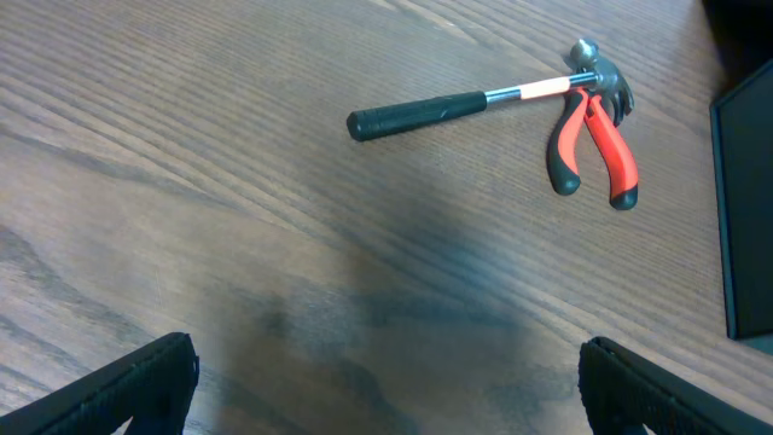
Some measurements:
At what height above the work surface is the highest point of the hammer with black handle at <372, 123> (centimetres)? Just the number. 1.5
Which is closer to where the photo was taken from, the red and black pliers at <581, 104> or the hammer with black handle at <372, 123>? hammer with black handle
